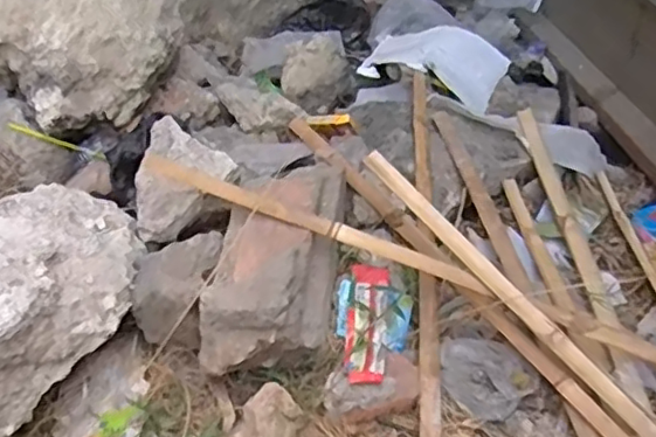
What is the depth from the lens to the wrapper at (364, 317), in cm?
97.7
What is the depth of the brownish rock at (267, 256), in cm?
96.2
